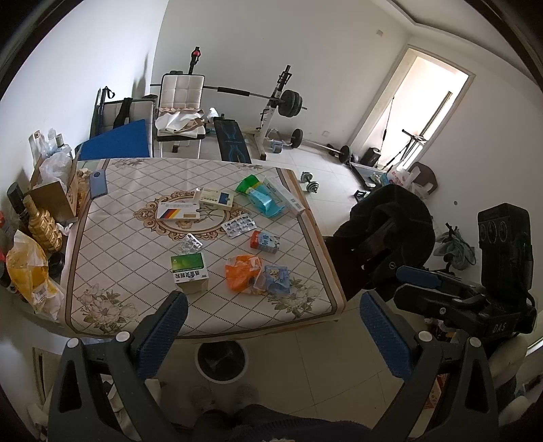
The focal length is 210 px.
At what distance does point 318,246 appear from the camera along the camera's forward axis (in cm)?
76.6

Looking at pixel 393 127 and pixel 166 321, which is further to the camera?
pixel 393 127

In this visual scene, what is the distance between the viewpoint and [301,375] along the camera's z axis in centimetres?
107.2

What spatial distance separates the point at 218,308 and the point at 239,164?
0.65 metres

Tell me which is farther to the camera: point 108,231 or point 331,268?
point 331,268

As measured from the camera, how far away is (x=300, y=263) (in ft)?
2.27

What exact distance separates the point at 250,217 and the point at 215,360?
80.2 cm

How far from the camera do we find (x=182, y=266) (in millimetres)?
466

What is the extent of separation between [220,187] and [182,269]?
411 mm

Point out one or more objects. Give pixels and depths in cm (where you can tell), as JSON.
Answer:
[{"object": "yellow bag", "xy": [29, 272]}, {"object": "teal pouch", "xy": [264, 202], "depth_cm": 75.1}, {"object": "blue snack packet", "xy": [277, 278], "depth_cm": 58.9}, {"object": "green medicine box", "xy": [189, 272], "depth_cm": 46.4}, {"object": "small round trash bin", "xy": [221, 361], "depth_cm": 93.3}, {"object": "blue phone", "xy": [98, 184], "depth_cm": 57.6}]

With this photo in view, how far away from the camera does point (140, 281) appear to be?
1.537ft

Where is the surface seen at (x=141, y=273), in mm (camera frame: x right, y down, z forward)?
(-364, 116, 482)

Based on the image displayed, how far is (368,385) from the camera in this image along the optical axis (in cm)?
110.8

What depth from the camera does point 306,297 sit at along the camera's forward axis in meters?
0.62

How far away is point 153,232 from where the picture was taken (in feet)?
1.86

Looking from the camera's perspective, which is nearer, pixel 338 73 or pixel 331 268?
pixel 331 268

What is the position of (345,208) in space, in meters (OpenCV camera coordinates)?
(0.839, -0.258, 2.326)

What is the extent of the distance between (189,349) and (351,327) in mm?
1151
